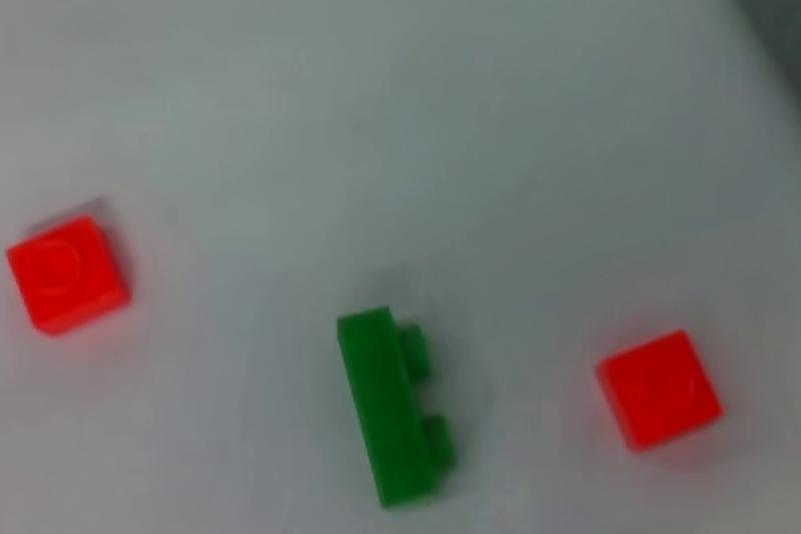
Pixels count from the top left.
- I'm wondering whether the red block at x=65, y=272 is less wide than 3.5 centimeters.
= yep
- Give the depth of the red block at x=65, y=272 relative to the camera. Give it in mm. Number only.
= 211
